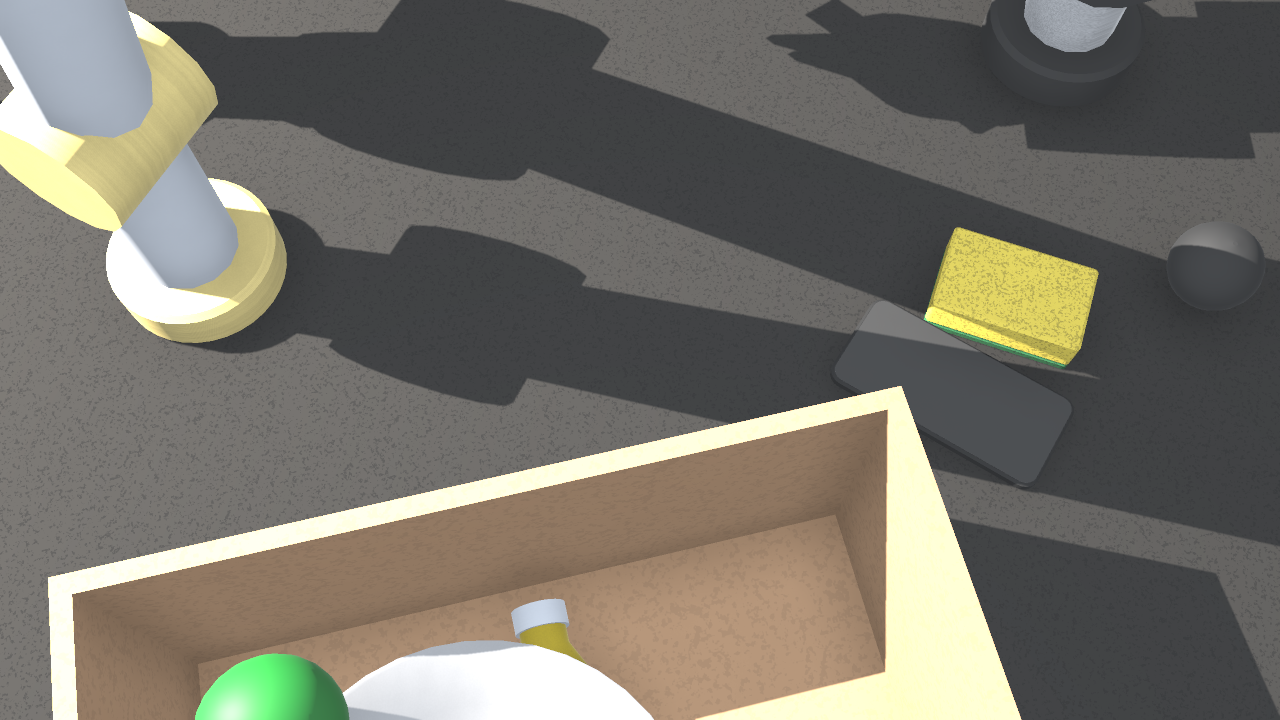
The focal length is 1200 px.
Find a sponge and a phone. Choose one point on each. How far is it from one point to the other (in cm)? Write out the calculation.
Sponge: pixel (1012, 298), depth ≈ 75.0 cm
Phone: pixel (956, 393), depth ≈ 74.8 cm
Gap across the image ≈ 6.9 cm
Depth gap = 75.0 - 74.8 = 0.2 cm
Distance = sqrt(gap across the image^2 + depth gap^2) = sqrt(6.9^2 + 0.2^2) = 6.9 cm
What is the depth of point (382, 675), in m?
0.59
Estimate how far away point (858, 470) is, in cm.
64.6
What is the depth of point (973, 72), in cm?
86.1
